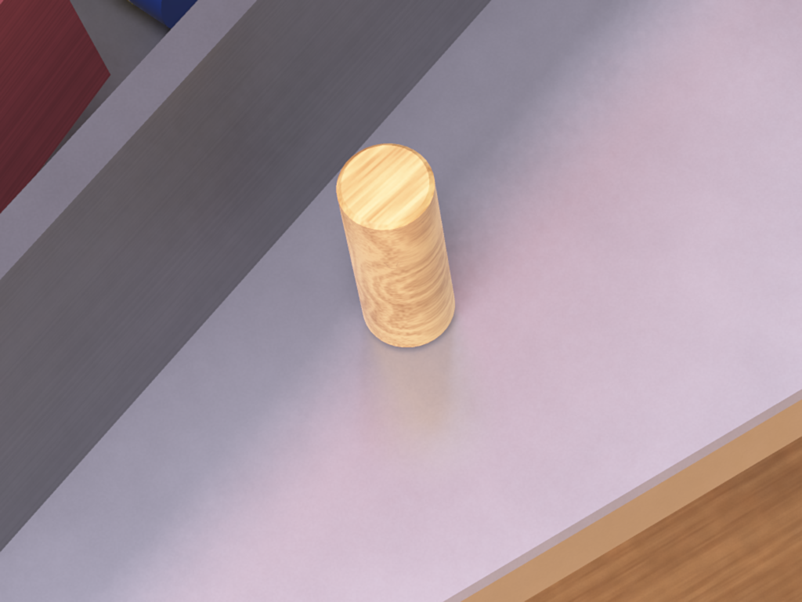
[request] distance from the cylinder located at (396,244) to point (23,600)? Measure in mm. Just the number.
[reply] 154
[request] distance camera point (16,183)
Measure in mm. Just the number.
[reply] 1026
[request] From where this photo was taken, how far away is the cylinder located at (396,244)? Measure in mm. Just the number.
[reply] 1013
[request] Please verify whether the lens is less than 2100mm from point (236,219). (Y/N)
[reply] Y
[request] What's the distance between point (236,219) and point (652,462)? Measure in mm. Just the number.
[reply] 142
